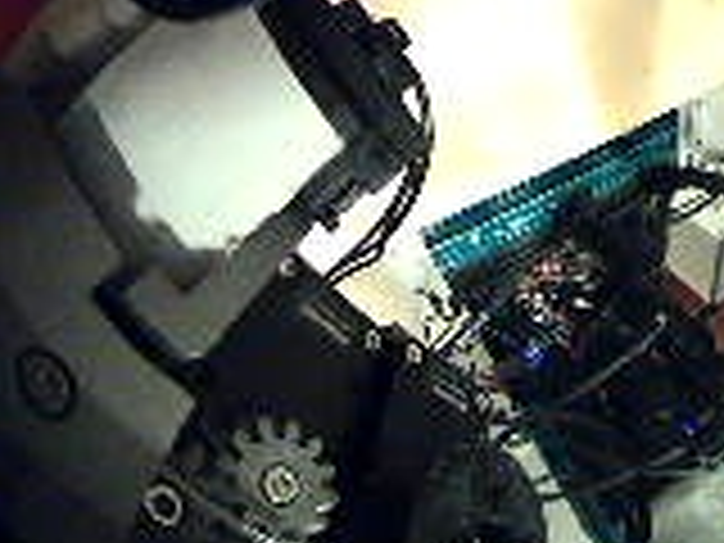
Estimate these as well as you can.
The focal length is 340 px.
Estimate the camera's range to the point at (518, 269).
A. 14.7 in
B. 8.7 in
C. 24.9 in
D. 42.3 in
A
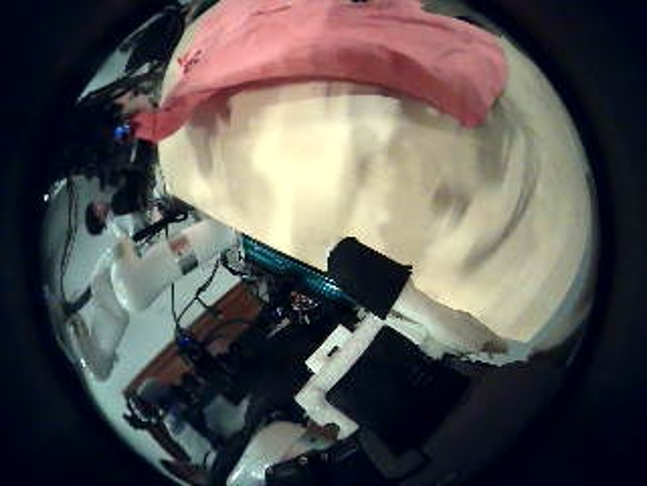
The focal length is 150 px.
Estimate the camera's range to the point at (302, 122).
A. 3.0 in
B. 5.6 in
B
